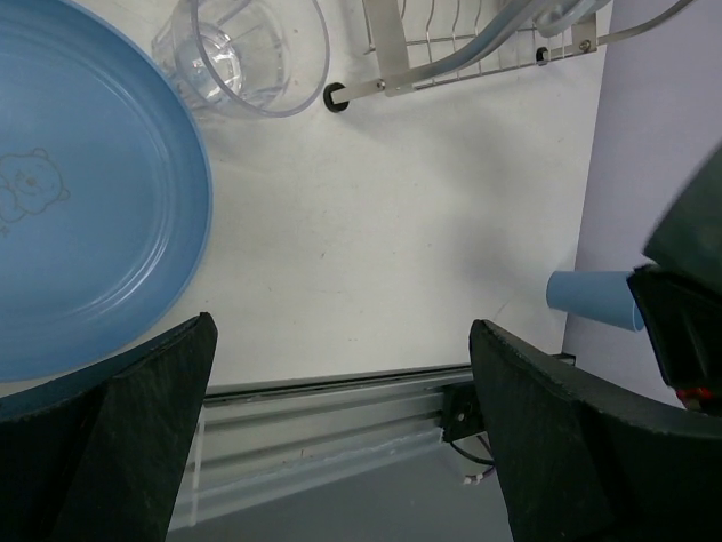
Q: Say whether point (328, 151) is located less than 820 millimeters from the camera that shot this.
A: yep
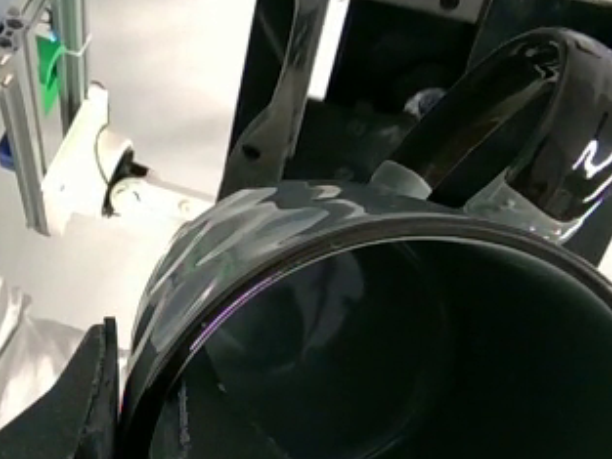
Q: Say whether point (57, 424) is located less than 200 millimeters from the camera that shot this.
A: yep
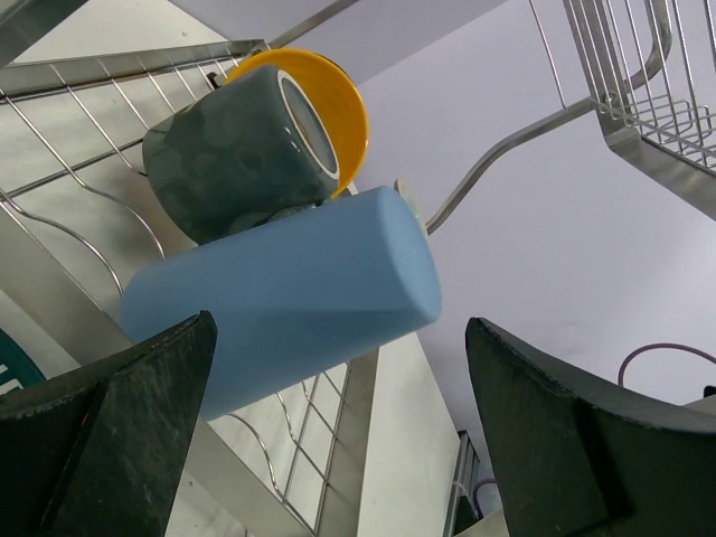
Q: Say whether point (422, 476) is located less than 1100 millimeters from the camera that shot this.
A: yep
